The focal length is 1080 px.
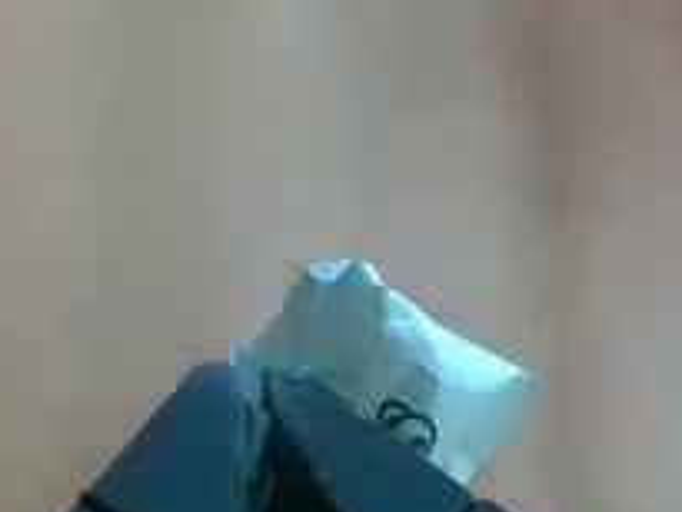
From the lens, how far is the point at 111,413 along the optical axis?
0.155 m

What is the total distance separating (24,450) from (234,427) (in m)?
0.071

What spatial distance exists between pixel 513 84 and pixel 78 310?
87 mm

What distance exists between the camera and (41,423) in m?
0.151

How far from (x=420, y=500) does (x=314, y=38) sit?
117mm

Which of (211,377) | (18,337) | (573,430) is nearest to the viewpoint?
(211,377)

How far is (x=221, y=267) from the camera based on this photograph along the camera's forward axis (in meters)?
0.166

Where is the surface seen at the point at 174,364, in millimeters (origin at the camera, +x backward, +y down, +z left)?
(-161, 16, 25)

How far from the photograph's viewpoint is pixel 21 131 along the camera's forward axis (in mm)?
157

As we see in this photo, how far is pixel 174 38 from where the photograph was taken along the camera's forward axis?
17.0cm

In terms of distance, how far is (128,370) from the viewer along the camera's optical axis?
0.157m

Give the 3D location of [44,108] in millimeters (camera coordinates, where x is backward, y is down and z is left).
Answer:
(-159, -22, 45)

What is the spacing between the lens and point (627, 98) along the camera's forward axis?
204 mm

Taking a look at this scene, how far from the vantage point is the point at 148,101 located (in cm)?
16.6

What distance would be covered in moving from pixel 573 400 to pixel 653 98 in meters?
0.059

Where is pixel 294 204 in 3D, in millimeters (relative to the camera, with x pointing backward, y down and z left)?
(-173, -8, 8)

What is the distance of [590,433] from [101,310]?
85 mm

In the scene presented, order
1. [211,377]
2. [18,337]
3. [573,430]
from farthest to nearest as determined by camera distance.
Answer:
[573,430]
[18,337]
[211,377]

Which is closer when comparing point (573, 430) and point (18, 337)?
point (18, 337)

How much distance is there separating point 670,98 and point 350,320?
0.119 m

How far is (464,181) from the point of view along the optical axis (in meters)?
0.187

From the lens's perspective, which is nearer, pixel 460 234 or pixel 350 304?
pixel 350 304

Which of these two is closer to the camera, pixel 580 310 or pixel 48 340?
pixel 48 340
